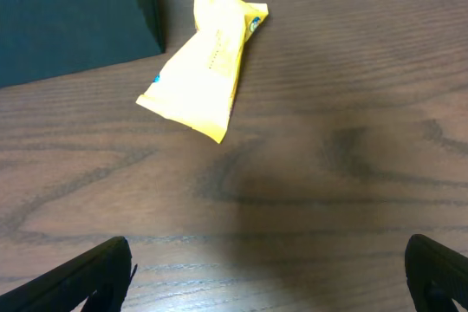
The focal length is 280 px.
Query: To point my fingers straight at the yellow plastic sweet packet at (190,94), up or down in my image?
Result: Shift up.
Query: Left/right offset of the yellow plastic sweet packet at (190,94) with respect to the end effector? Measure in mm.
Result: Just about 54 mm to the left.
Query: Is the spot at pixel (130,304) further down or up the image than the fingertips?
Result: In the image, the spot at pixel (130,304) appears further down.
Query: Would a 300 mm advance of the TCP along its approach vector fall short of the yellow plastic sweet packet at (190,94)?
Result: No
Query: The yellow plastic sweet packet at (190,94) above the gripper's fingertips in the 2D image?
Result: Yes.
